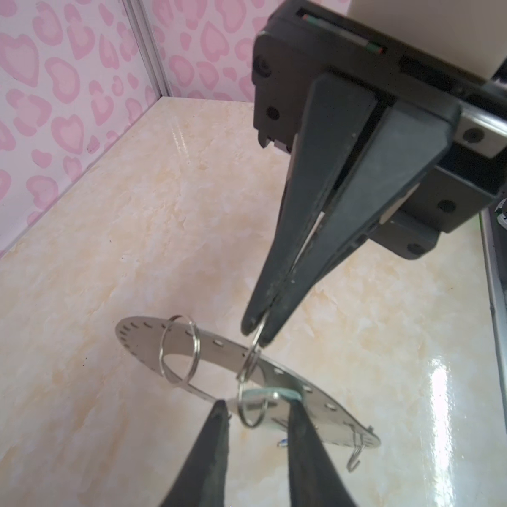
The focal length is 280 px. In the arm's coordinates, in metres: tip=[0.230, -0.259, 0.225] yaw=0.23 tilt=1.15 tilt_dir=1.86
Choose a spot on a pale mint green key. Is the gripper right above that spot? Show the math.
Pale mint green key: pixel (273, 392)
Spot straight below the gripper: (261, 421)
Gap right in the image ≈ 0.006 m
Gap up in the image ≈ 0.006 m
Image right, in the arm's axes = (cos(yaw), sin(yaw)) = (cos(0.23), sin(0.23)) = (0.974, 0.228)
Image up, in the arm's axes = (-sin(yaw), cos(yaw)) = (-0.228, 0.974)
Move = gap right × image right + gap up × image up = 0.006 × (0.974, 0.228) + 0.006 × (-0.228, 0.974) = (0.004, 0.007) m
Goal = tip + move = (0.230, -0.259) + (0.004, 0.007) = (0.234, -0.252) m
Distance to move = √(0.004² + 0.007²) = 0.008 m
Lined up (within 0.02 m)? 0.008 < 0.02, so yes
